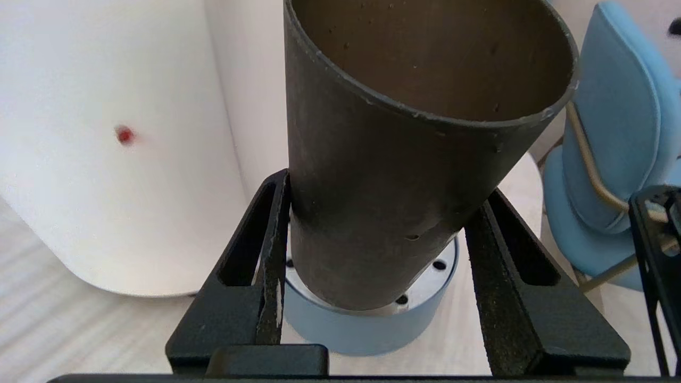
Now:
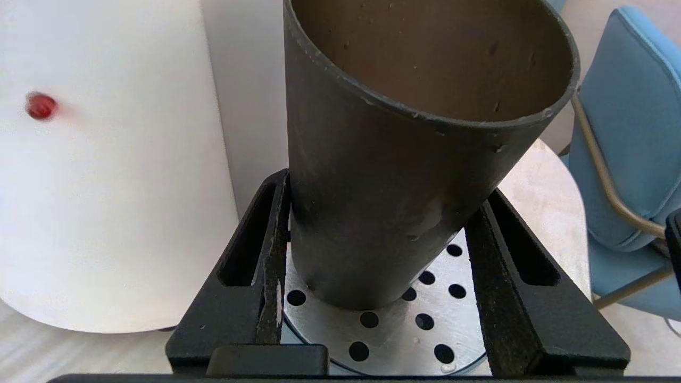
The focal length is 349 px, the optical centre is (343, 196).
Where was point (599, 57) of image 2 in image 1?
[584, 50]
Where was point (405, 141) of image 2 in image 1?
on the gripper
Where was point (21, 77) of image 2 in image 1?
[112, 117]
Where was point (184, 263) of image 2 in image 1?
[213, 244]
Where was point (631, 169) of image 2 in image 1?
[612, 156]
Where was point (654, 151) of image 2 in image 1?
[631, 138]
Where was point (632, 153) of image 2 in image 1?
[613, 141]
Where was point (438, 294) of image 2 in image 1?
hidden
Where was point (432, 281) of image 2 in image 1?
hidden
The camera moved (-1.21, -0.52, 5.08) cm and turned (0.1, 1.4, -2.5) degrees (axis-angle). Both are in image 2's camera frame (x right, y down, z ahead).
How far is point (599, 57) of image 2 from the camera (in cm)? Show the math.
In image 1: (584, 50)
Lens distortion: small
Without the rotation = (584, 50) rotated by (-0.1, -1.4, 2.5) degrees = (577, 63)
Shift in x = 577 - 599 = -22 px
Pixels from centre = 577 - 343 = 234 px
Depth = (focal length · move right - pixels from centre · move ahead) / shift = (349 · (-1.21) - 234 · 5.08) / (-22) = (-422.29 - 1188.72) / (-22) = -1611.01 / (-22) = 73.2 cm
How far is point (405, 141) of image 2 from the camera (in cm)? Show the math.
In image 1: it moves with the camera, so can't triangulate
Estimated depth ≈ 7.7 cm
